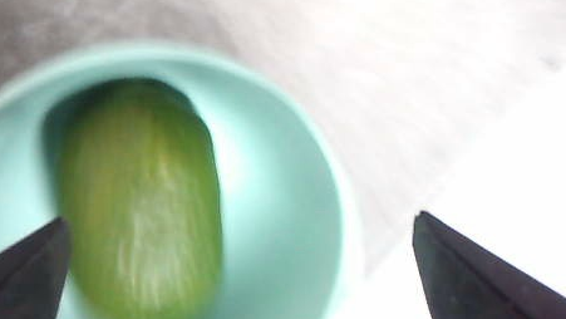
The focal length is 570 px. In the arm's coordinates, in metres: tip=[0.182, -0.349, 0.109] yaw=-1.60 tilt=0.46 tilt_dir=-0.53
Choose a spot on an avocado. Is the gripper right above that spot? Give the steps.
Avocado: at (141, 226)
Where the gripper would land: (212, 201)
Gap right in the image ≈ -0.021 m
Gap up in the image ≈ -0.006 m
Image right, in the arm's axes = (cos(yaw), sin(yaw)) = (cos(-1.60), sin(-1.60)) = (-0.029, -1.000)
Image up, in the arm's axes = (-sin(yaw), cos(yaw)) = (1.000, -0.029)
Move = gap right × image right + gap up × image up = -0.021 × (-0.029, -1.000) + (-0.006) × (1.000, -0.029) = (-0.005, 0.021) m
New position = tip + move = (0.182, -0.349) + (-0.005, 0.021) = (0.177, -0.328) m
Length of the move = √((-0.005)² + 0.021²) = 0.022 m
Lined up (within 0.02 m)? 0.022 ≥ 0.02, so no
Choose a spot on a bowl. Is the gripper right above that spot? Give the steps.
Bowl: at (298, 206)
Where the gripper would land: (212, 201)
Gap right in the image ≈ 0.030 m
Gap up in the image ≈ -0.005 m
Image right, in the arm's axes = (cos(yaw), sin(yaw)) = (cos(-1.60), sin(-1.60)) = (-0.029, -1.000)
Image up, in the arm's axes = (-sin(yaw), cos(yaw)) = (1.000, -0.029)
Move = gap right × image right + gap up × image up = 0.030 × (-0.029, -1.000) + (-0.005) × (1.000, -0.029) = (-0.006, -0.030) m
New position = tip + move = (0.182, -0.349) + (-0.006, -0.030) = (0.176, -0.379) m
Length of the move = √((-0.006)² + (-0.030)²) = 0.031 m
Lined up (within 0.02 m)? 0.031 ≥ 0.02, so no
